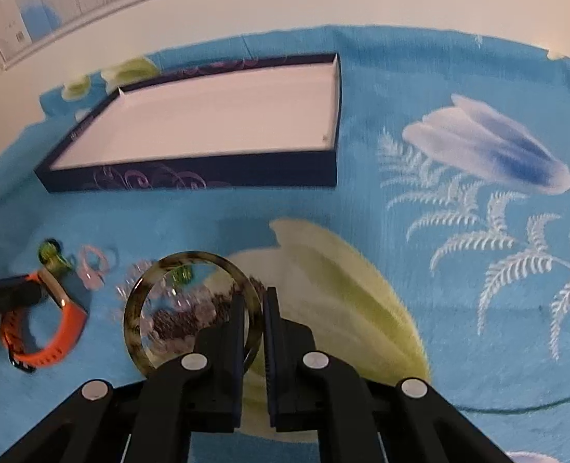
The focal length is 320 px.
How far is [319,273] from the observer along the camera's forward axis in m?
0.168

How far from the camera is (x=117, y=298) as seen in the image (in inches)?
6.82

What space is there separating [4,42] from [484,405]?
87.6 cm

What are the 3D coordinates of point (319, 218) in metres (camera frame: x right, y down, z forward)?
(0.021, -0.008, 0.194)

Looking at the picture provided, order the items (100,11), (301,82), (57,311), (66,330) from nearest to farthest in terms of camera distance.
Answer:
(66,330) → (57,311) → (301,82) → (100,11)

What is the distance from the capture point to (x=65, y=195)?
0.858 ft

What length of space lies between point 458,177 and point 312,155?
107 mm

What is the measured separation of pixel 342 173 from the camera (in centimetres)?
22.0

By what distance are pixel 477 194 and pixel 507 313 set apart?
0.288 ft

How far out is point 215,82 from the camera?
0.341 metres

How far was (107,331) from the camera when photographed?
0.159 metres

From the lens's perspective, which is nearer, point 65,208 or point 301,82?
point 65,208

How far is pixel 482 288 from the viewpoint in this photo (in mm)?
143

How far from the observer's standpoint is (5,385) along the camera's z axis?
0.130m

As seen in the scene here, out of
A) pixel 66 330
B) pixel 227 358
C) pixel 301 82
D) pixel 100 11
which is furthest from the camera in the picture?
pixel 100 11

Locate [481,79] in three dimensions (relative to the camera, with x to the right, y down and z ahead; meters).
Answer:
(0.243, -0.178, 0.299)

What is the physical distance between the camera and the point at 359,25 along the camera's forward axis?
0.340 m

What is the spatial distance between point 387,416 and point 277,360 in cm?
3.3

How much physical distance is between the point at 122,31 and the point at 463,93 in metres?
0.489

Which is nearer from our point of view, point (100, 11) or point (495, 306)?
point (495, 306)

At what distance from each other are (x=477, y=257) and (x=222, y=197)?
0.558ft

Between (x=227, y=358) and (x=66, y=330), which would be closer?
(x=227, y=358)

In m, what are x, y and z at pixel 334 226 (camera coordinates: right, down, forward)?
(0.030, -0.003, 0.188)
